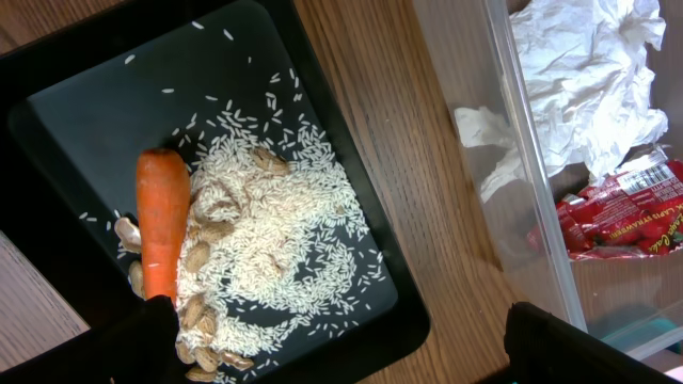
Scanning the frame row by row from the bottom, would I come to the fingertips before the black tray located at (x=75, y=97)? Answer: yes
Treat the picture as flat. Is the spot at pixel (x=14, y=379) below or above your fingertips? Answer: below
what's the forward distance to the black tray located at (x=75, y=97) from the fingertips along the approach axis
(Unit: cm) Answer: 13.5
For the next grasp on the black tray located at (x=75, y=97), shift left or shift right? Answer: left
